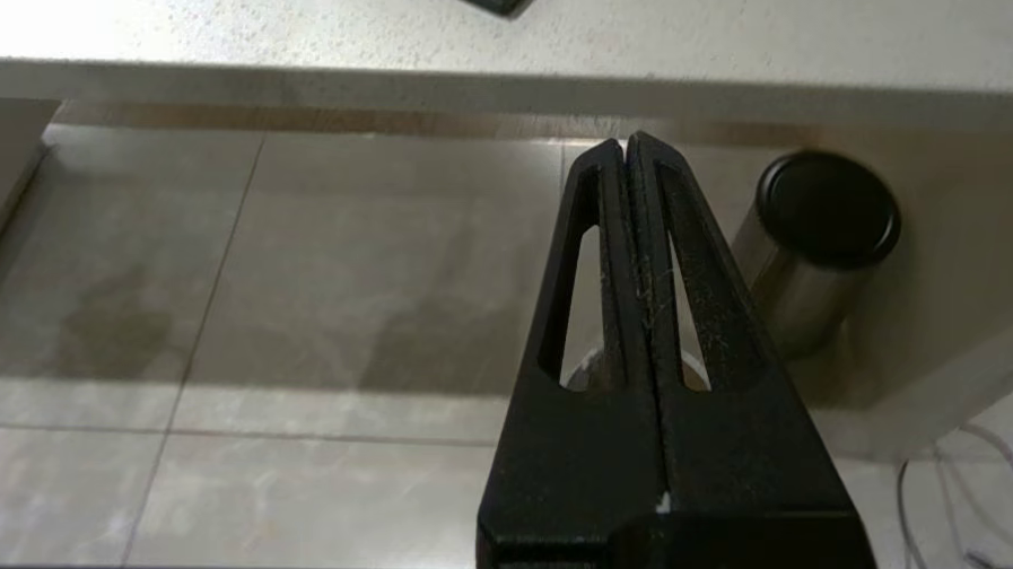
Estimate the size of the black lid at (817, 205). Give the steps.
Real size ≈ 20.3 cm
Endpoints: (761, 177), (895, 244)
Apparent size = √((895 − 761)² + (244 − 177)²) = 150 px
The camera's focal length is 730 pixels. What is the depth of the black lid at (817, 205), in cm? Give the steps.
Distance = focal length × real size / apparent size = 730 × 20.3 / 150 = 98.8 cm
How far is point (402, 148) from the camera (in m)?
1.472
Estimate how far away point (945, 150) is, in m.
0.954
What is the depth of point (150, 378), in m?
1.181
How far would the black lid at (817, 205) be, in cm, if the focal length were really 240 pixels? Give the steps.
Distance = focal length × real size / apparent size = 240 × 20.3 / 150 = 32.5 cm
